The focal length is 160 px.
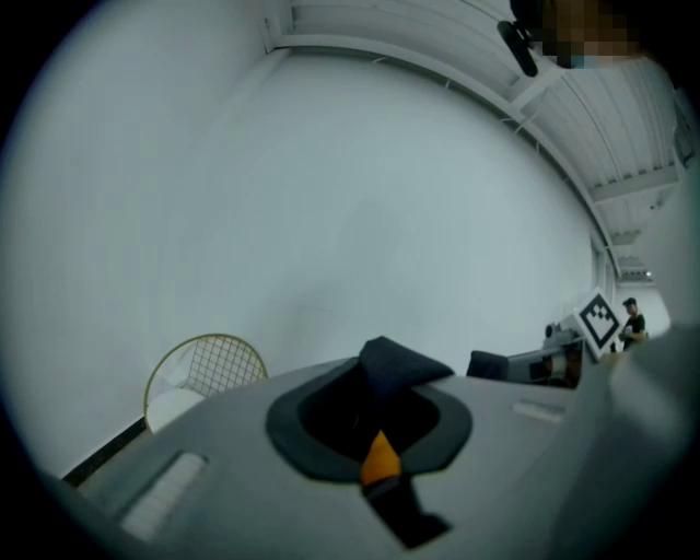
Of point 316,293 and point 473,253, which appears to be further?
point 473,253

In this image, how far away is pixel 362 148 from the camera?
663 mm

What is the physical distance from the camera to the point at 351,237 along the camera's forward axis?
66.1cm

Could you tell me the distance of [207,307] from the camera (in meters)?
0.580

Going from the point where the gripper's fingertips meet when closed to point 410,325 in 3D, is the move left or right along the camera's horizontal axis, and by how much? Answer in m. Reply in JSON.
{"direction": "right", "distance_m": 0.240}

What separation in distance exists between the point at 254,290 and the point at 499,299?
48.11 inches

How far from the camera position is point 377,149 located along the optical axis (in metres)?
0.671

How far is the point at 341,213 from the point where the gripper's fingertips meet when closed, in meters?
0.636

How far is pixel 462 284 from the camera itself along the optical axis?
0.716 m

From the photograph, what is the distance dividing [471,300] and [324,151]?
100.7 centimetres

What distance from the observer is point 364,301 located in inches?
26.39

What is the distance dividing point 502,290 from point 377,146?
1013 millimetres

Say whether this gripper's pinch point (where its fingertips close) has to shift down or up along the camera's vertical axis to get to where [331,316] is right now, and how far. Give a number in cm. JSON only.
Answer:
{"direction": "down", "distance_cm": 10.1}

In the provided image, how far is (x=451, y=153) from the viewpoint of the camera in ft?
2.339

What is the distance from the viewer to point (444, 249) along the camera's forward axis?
2.316 feet

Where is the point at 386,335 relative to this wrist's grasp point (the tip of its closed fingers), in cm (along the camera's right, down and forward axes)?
(13.0, 18.9, 57.0)

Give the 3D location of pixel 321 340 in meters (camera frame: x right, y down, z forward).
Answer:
(-0.138, 0.256, 0.649)

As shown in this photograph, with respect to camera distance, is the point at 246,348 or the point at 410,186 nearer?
the point at 246,348

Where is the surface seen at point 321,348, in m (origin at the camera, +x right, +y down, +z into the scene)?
(-0.139, 0.290, 0.648)

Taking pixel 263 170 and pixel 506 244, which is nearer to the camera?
pixel 263 170

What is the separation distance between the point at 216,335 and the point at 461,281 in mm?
1156

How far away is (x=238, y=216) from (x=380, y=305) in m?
0.716

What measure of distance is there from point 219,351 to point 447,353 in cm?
106.8

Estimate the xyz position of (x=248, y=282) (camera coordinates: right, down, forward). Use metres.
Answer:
(-0.434, 0.016, 0.611)

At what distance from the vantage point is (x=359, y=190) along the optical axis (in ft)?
2.174
